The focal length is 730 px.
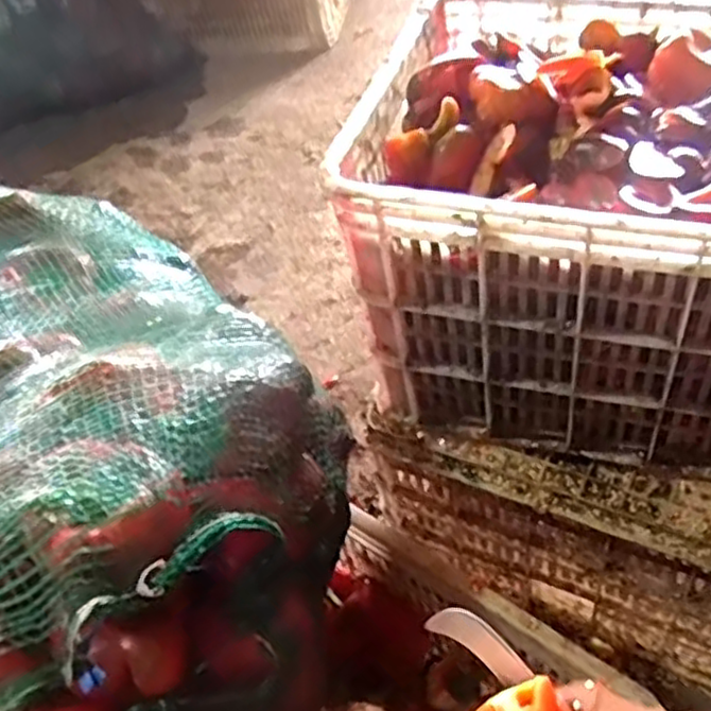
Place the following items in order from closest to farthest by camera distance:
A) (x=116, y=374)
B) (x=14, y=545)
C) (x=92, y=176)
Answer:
(x=14, y=545)
(x=116, y=374)
(x=92, y=176)

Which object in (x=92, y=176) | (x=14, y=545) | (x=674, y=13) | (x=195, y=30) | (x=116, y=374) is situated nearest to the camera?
(x=14, y=545)

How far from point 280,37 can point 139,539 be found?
1.92 metres

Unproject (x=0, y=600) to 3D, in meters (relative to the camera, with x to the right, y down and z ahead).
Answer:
(-0.208, 0.148, 0.456)

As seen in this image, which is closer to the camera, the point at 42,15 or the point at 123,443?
the point at 123,443

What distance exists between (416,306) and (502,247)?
0.365 ft

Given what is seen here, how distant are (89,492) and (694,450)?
1.722ft

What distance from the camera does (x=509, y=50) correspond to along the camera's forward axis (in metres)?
0.71

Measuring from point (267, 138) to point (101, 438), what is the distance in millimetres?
1441

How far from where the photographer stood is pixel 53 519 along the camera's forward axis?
475mm

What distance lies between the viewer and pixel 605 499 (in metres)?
0.69

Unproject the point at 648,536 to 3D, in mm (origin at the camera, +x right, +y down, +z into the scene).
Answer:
(280, 172, 651)

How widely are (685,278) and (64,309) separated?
0.53 metres

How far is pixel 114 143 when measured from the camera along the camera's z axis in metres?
1.92

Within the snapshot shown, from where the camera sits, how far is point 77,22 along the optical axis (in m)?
1.92

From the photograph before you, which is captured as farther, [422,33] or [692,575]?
[422,33]

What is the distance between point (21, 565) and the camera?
465 mm

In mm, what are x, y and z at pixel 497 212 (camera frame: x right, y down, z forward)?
(105, -100, 540)

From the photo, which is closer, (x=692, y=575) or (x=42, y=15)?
(x=692, y=575)

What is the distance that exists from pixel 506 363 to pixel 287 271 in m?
0.87

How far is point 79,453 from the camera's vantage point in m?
0.50

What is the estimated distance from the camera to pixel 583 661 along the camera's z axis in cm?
55.8

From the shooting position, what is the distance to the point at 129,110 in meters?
1.99
